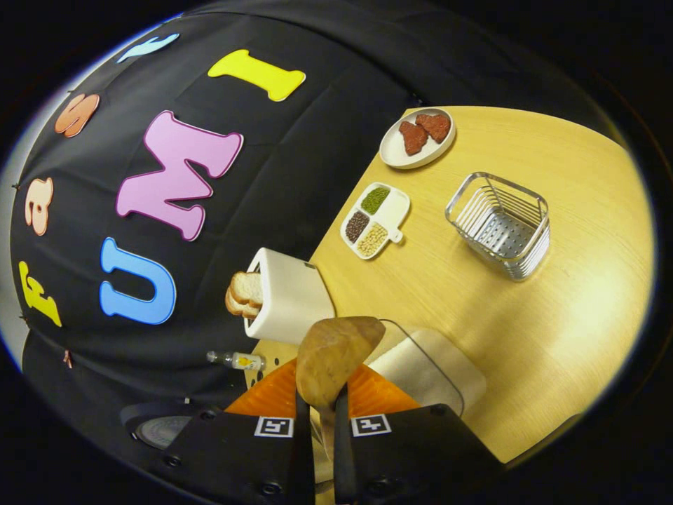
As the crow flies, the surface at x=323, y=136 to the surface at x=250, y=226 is thirty-nine centimetres.
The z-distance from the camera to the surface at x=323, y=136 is sixty-one centimetres.
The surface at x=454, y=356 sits twenty-three centimetres from the camera.
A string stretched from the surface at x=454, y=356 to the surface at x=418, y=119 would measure fifty-four centimetres.
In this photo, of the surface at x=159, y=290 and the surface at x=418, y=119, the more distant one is the surface at x=159, y=290.
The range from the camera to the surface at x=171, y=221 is fifty-two centimetres.
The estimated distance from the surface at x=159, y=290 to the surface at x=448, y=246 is eighty-one centimetres.
